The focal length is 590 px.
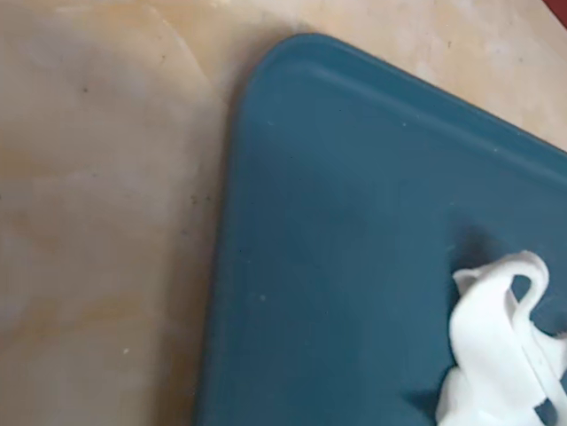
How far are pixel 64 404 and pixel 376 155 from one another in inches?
4.66

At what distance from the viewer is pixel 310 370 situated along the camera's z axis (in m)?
0.18

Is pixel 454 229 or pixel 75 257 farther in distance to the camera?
pixel 454 229

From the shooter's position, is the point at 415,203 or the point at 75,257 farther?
the point at 415,203

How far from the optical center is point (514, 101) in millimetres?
275

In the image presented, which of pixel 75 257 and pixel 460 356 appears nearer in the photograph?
pixel 75 257

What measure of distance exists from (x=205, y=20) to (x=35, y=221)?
7.4 centimetres

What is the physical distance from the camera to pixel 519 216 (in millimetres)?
253

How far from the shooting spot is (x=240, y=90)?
18.4 centimetres

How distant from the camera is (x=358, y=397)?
18.8cm

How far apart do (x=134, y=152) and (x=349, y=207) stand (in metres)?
0.07

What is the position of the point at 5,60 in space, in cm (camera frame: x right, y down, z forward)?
(-6.5, -3.5, 14.8)

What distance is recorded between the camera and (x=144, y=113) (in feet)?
0.55

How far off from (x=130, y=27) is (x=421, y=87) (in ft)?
0.35

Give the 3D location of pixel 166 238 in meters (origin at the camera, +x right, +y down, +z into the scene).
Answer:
(-0.030, 0.005, 0.165)

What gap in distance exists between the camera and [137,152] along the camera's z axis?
0.16 m

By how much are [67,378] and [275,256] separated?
61 mm

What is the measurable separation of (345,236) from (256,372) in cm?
5.0

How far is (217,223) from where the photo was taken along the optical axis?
17.2 centimetres

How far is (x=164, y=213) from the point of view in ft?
0.54

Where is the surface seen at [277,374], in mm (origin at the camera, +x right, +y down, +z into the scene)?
(0, 41, 173)

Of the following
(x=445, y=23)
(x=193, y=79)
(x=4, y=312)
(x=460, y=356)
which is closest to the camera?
(x=4, y=312)

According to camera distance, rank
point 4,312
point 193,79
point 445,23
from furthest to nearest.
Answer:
point 445,23 → point 193,79 → point 4,312
